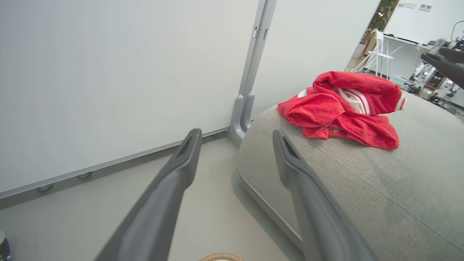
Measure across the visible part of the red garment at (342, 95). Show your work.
True size ≈ 14.3 cm
Opposite edges: (336, 136), (346, 72)
Apparent size = sqrt((346 - 336)^2 + (136 - 72)^2) = 65 px
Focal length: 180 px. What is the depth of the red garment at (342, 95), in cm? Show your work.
Depth = focal length * true size / apparent size = 180 * 14.3 / 65 = 39.6 cm
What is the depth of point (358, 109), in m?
0.375
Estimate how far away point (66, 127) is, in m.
0.419
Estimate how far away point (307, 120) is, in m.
0.384
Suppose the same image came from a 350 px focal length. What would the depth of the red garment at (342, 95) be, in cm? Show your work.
Depth = focal length * true size / apparent size = 350 * 14.3 / 65 = 77.0 cm
